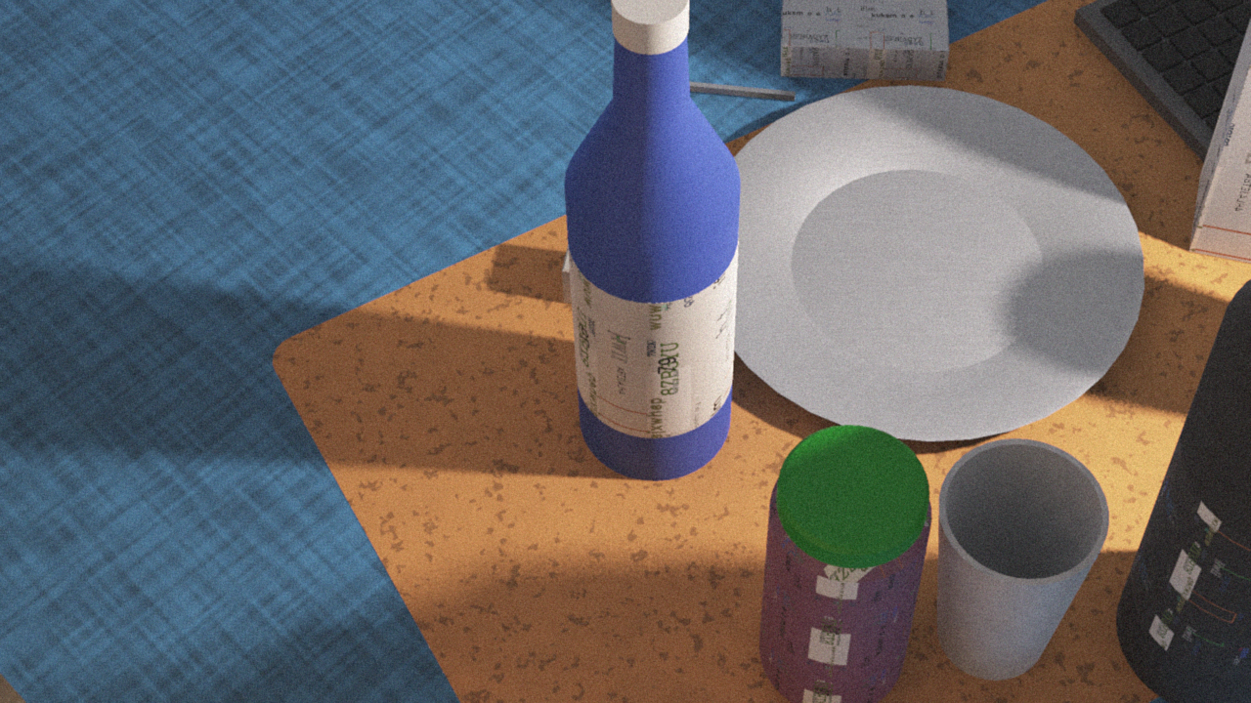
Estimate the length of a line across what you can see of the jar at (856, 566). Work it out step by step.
Actual size ~ 6.6 cm
Endpoints: (765, 559), (922, 571)
Size in the image = sqrt((922 - 765)**2 + (571 - 559)**2) = 157 px
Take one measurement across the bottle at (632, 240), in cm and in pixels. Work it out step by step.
Actual size ~ 7.3 cm
Endpoints: (568, 240), (737, 240)
Size in the image = 737 - 568 = 169 px
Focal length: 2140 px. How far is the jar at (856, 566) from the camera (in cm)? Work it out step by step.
Distance = focal length * actual size / size in the image = 2140 * 6.6 / 157 = 90.0 cm
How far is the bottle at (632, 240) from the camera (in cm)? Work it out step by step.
Distance = focal length * actual size / size in the image = 2140 * 7.3 / 169 = 92.4 cm
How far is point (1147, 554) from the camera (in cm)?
93.7
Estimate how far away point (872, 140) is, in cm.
116.1
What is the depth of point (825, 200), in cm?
114.6
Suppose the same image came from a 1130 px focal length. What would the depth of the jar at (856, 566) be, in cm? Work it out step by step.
Distance = focal length * actual size / size in the image = 1130 * 6.6 / 157 = 47.5 cm
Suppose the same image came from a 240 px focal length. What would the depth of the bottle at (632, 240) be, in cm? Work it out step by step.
Distance = focal length * actual size / size in the image = 240 * 7.3 / 169 = 10.4 cm
